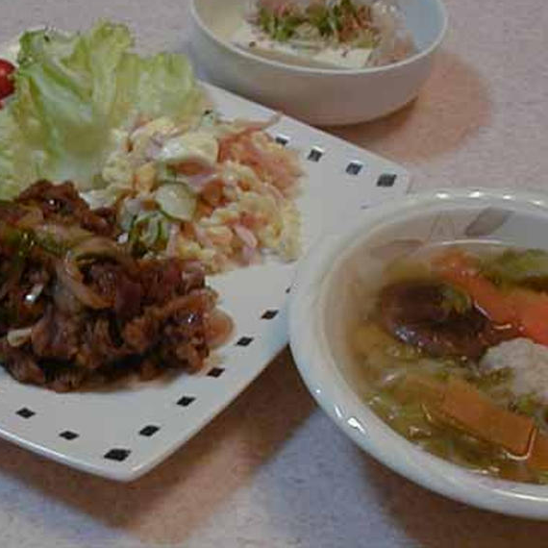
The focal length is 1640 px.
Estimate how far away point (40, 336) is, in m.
0.648
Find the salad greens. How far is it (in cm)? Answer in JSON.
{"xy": [76, 108], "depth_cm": 79.2}
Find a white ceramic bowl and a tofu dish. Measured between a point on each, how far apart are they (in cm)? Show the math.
White ceramic bowl: pixel (310, 81), depth ≈ 79.8 cm
Tofu dish: pixel (322, 25), depth ≈ 86.7 cm
Offset across the image ≈ 3.7 cm
Depth offset = 86.7 − 79.8 = 6.9 cm
Total distance = √(offset across the image² + depth offset²) = √(3.7² + 6.9²) = 7.8 cm
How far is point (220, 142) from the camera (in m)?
0.763
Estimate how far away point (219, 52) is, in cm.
81.7
